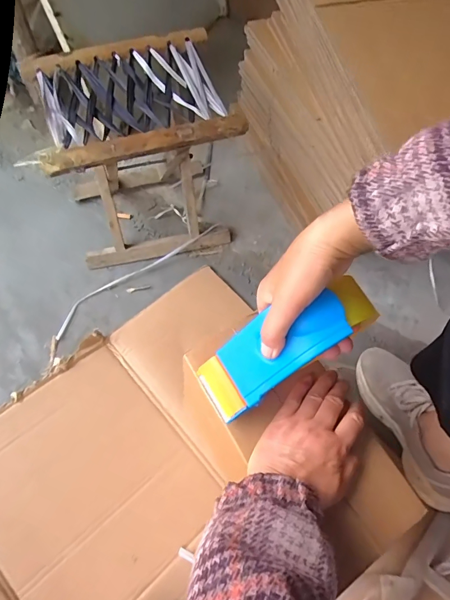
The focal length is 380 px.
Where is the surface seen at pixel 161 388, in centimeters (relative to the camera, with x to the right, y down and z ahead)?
(-10.3, 14.6, 62.3)

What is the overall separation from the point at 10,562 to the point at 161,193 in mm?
661

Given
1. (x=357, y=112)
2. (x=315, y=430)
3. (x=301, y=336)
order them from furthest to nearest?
(x=357, y=112) > (x=315, y=430) > (x=301, y=336)

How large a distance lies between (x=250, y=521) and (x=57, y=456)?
1.276 feet

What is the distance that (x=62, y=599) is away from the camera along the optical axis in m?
0.484

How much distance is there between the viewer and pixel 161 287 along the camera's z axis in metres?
0.721

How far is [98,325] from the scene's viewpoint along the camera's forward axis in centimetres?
67.5

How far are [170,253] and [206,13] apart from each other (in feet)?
2.386

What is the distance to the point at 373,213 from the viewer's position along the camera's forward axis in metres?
0.264

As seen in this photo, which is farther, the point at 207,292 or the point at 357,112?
the point at 207,292

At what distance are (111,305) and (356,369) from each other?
0.450 metres

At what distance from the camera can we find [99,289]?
2.307ft

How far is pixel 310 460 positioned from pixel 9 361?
52.6 centimetres

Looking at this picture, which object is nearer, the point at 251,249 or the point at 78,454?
the point at 78,454

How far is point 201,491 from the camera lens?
0.568m

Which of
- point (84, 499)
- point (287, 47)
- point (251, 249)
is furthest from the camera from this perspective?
point (251, 249)

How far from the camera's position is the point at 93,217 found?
0.766 meters

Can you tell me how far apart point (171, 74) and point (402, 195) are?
45.1 centimetres

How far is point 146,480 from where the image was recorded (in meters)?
0.561

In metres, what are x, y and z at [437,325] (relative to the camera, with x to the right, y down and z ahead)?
(0.393, 0.047, 0.701)

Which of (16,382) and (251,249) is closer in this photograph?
(16,382)

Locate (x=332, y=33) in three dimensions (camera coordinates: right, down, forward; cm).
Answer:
(14.1, -35.0, 49.9)

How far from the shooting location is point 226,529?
26.2 centimetres
